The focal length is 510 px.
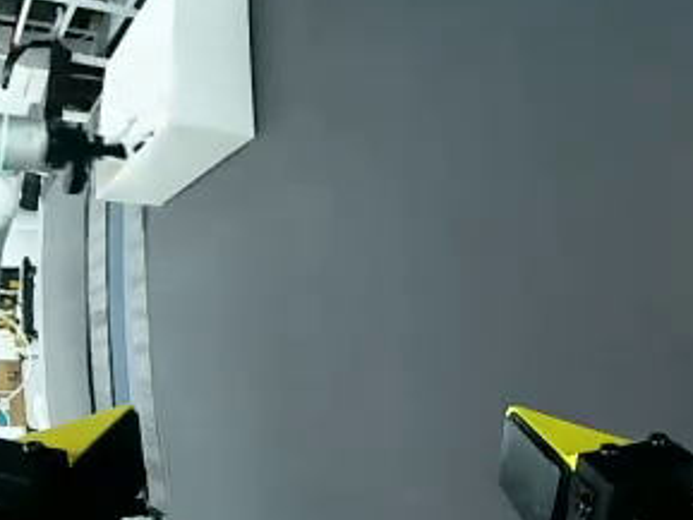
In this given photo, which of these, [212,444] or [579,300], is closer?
[579,300]

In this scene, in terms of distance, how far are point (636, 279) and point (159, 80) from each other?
0.644m

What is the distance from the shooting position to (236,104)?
0.698 meters

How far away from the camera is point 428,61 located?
0.478 metres

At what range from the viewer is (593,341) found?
13.84 inches

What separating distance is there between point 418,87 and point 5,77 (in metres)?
3.846

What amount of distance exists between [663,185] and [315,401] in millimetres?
452

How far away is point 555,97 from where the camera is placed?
14.83 inches

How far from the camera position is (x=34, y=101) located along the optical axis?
10.392 ft

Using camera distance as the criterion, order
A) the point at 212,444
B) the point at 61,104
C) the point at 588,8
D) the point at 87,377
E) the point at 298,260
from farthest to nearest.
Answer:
the point at 61,104
the point at 87,377
the point at 212,444
the point at 298,260
the point at 588,8

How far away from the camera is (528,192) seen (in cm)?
39.8

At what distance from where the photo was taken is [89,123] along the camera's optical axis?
1.600m

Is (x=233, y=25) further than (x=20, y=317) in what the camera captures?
No

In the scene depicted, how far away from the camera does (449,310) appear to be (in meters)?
0.456

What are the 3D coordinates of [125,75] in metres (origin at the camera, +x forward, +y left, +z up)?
(0.790, 0.391, 0.326)

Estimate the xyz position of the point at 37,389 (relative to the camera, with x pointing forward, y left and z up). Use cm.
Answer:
(370.0, 267.4, -117.1)

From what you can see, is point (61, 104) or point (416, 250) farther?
point (61, 104)

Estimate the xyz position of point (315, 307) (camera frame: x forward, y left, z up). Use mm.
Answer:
(601, 37, -57)

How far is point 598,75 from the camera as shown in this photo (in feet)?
1.136

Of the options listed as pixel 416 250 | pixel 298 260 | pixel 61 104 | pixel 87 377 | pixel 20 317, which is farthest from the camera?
pixel 20 317

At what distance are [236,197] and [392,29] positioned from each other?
0.362 m

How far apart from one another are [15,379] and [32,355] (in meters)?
0.324

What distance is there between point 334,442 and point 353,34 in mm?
486
